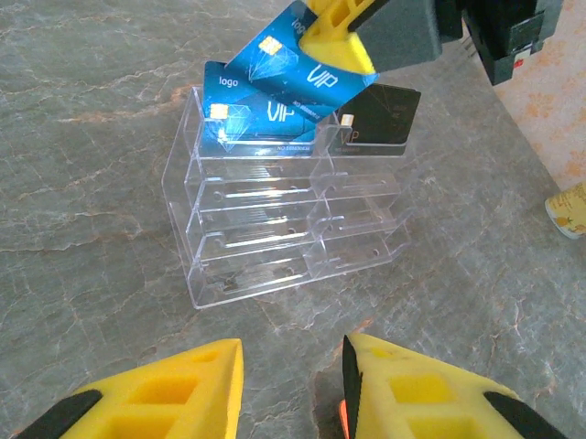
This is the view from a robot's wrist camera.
Check which of the blue card at 306,59 and the black card at 380,113 is farther from the camera. It's the black card.
Work out which of the surface at 136,329 and the surface at 397,303 is closer to the camera. Looks like the surface at 136,329.
Estimate depth: the surface at 38,88. Roughly is fine. Its depth is about 265 mm.
Could you work out the distance between the black card at 380,113 and the blue card at 306,59? Roughly is fine. Somewhere around 106 mm.
Compute the depth difference, the surface at 41,317 minus the surface at 413,43. Roughly is fine. That's about 31 mm.
From where the camera is, is the surface at 314,137 the more distant one compared to the surface at 41,363? Return a boolean. true
Could you work out the distance between the surface at 41,317 and the surface at 38,88? Roughly is fine. Best guess: 173 mm.
